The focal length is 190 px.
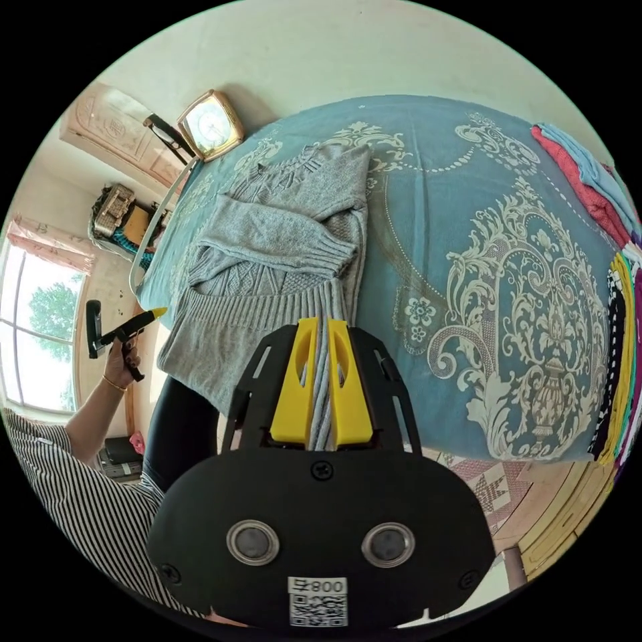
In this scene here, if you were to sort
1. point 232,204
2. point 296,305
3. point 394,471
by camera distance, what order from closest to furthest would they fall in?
1. point 394,471
2. point 296,305
3. point 232,204

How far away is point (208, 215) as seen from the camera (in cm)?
51.0

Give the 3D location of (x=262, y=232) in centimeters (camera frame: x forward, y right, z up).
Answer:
(33.0, -12.2, 18.2)

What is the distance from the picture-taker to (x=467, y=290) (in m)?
0.197

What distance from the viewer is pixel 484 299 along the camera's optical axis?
7.31 inches

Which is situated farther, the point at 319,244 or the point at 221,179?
the point at 221,179

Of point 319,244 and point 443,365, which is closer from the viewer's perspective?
point 443,365

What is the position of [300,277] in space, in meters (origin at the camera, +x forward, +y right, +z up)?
(0.287, -0.037, 0.075)

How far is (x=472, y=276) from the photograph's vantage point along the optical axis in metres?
0.197

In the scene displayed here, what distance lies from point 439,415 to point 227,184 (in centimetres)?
85.4

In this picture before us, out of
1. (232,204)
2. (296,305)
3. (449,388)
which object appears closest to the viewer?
(449,388)

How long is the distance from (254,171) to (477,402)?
72.6 cm

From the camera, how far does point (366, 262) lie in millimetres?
258

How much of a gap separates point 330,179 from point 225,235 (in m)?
0.273

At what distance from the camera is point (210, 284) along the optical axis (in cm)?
38.9

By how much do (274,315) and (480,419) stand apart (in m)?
0.316

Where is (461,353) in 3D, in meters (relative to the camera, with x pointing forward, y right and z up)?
(0.187, 0.164, -0.034)

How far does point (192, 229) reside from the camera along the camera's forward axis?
54.3cm

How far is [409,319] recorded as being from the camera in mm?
221

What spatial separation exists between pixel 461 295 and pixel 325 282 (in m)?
0.184

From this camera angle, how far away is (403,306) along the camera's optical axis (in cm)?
22.7

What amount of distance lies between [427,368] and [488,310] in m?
0.112

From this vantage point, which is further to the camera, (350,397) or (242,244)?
(242,244)
